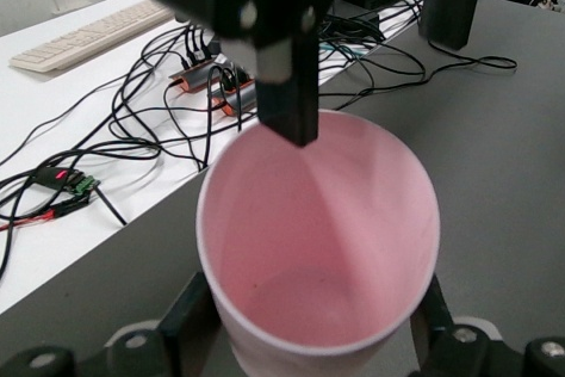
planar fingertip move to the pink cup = right by 0 mm; up by 21 mm
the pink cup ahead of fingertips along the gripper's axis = 21 mm
